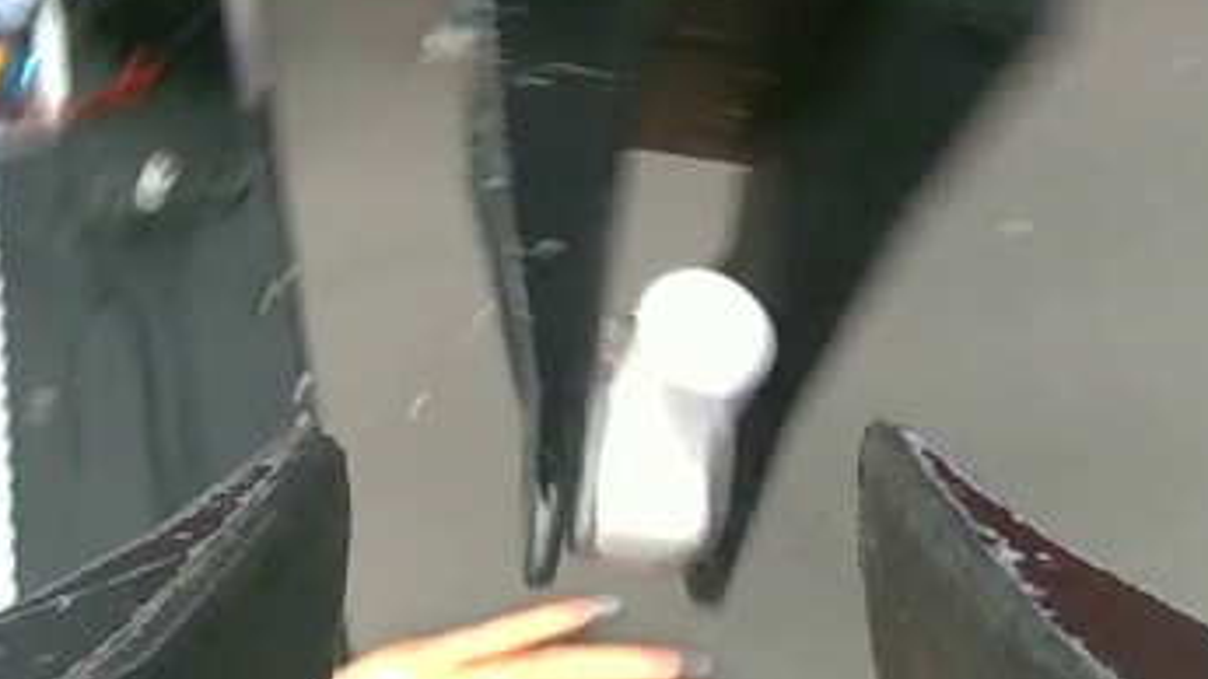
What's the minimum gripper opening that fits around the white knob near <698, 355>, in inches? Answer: roughly 0.8 in
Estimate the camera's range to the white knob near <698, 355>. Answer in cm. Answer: Looks like 17.2 cm.
